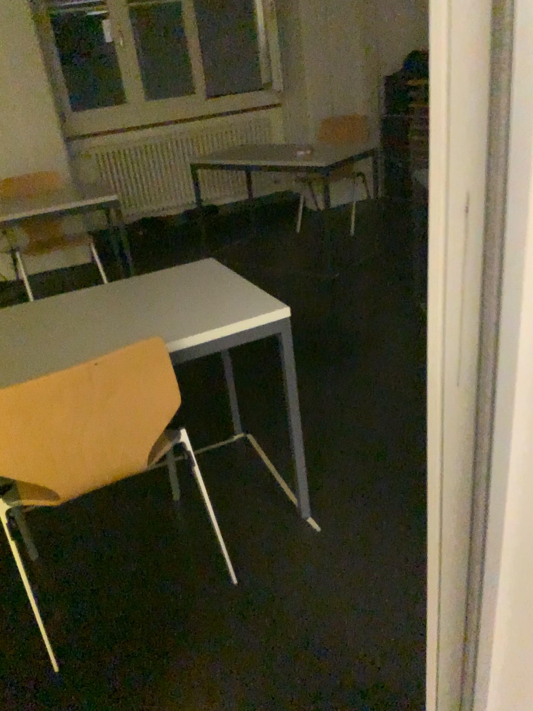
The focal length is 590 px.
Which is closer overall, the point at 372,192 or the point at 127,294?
the point at 127,294

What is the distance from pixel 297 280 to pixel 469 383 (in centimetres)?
339

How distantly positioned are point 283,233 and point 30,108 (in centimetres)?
209

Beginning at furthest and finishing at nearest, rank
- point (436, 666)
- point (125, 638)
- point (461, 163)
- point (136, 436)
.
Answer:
point (125, 638) > point (136, 436) > point (436, 666) > point (461, 163)

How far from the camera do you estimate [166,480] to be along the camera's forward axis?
2170mm

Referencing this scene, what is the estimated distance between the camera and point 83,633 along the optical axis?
1.60 metres

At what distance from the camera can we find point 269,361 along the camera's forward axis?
2.92 metres

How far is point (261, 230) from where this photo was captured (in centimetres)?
489

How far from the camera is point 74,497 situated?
199 centimetres

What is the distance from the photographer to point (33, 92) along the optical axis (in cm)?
426

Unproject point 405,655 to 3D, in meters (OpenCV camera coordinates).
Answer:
(0.34, 0.75, 1.44)

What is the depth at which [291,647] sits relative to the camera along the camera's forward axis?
58.3 inches

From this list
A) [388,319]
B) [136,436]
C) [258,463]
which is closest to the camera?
[136,436]

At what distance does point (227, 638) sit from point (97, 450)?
609 mm

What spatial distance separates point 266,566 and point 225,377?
0.90m

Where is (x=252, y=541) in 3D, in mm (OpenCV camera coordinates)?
(-39, 598, 1831)

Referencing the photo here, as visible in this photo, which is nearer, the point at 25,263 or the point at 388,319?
the point at 388,319

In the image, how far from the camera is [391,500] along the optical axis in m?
1.93

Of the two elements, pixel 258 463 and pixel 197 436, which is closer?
pixel 258 463

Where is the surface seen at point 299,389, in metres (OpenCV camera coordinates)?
(0.15, 0.18, 2.63)

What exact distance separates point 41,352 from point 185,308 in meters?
0.40

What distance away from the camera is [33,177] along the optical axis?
4418 millimetres

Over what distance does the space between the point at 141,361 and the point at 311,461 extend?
103 centimetres
